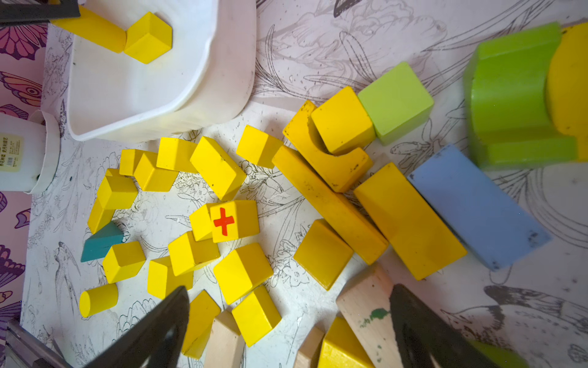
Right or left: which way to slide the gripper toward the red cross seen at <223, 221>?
Confirmed: left.

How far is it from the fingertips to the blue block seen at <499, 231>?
0.110 metres away.

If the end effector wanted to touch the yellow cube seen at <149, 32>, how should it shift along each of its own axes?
It's 0.164 metres to the left, 0.124 metres up and 0.224 metres forward in the gripper's frame.

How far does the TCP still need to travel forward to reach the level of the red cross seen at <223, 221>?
Roughly 0.075 metres ahead of the tips.

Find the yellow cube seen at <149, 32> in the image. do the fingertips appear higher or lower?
The fingertips are lower in the image.

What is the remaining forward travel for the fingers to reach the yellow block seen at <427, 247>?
I'd say 0.028 metres.

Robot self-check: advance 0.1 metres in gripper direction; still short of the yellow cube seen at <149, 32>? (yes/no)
yes

